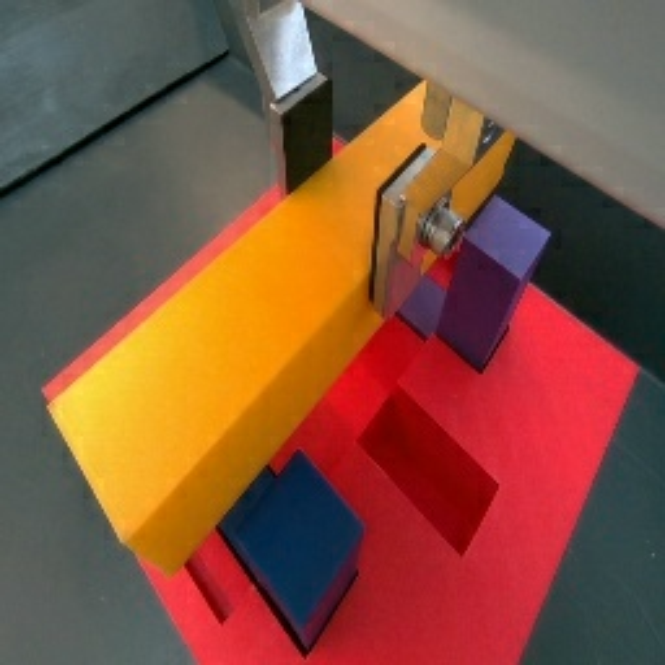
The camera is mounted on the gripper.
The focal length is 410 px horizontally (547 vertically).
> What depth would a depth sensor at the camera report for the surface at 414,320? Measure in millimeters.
247 mm.
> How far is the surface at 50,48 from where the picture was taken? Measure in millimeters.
It's 371 mm away.
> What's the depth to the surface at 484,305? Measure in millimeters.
About 197 mm.
